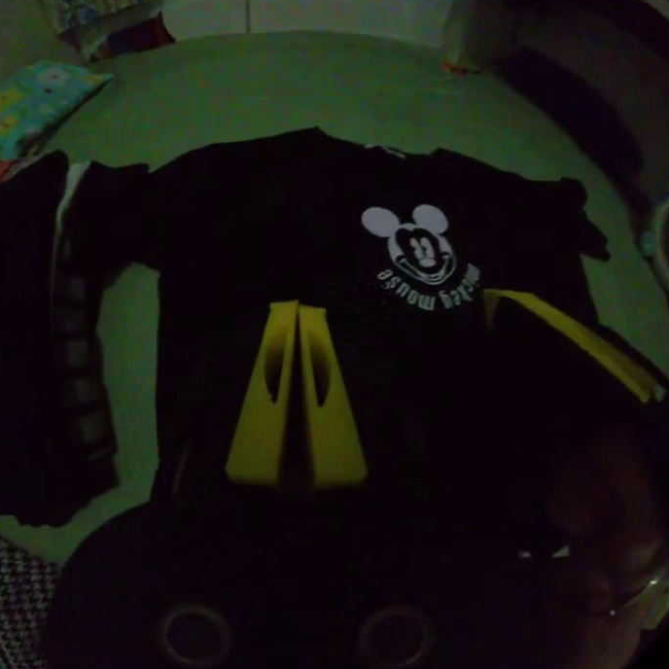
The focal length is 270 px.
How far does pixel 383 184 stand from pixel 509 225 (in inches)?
9.03

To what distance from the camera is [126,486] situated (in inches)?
9.28

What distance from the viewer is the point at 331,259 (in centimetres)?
35.0

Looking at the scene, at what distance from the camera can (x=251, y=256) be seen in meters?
0.33

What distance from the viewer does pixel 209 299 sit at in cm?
30.0

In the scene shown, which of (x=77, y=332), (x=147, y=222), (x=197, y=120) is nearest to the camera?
(x=77, y=332)

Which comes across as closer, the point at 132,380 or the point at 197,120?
the point at 132,380

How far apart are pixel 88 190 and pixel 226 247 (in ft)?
0.74

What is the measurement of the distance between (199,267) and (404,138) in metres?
0.49

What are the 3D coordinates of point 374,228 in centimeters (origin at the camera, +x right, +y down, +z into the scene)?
(6.0, -15.2, 37.3)

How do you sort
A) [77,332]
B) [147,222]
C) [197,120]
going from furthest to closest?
[197,120], [147,222], [77,332]

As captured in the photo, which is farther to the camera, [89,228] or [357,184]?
[357,184]

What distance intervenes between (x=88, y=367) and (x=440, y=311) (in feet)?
1.43

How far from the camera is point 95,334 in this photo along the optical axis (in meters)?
0.27

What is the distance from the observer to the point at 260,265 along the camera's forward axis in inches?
13.00

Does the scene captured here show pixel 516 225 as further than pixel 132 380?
Yes

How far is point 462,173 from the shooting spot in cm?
41.2

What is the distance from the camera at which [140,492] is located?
0.24 metres

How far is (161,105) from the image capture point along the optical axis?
0.47 metres

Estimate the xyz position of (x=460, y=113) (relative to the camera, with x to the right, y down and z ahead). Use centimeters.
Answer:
(37.7, -60.8, 57.4)

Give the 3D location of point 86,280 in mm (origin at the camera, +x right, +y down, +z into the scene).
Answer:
(-308, -66, 246)

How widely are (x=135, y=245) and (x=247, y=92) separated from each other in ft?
1.75

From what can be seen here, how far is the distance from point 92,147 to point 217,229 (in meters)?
0.54
